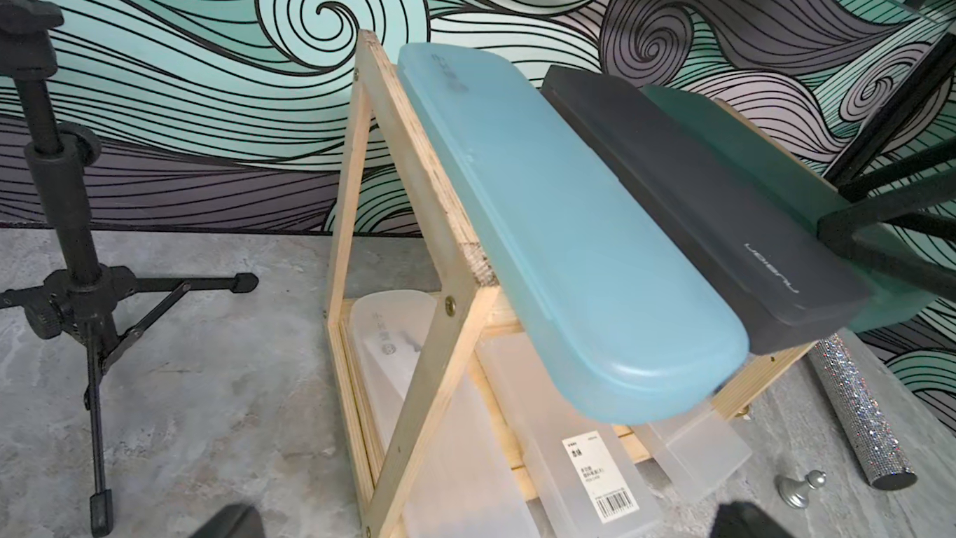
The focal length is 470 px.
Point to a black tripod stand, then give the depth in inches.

(71, 239), 10 inches

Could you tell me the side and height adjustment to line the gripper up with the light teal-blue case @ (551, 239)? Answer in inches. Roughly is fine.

right 1 inch; up 1 inch

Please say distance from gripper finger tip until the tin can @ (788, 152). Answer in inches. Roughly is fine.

not in the image

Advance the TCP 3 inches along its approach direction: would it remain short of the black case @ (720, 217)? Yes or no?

yes

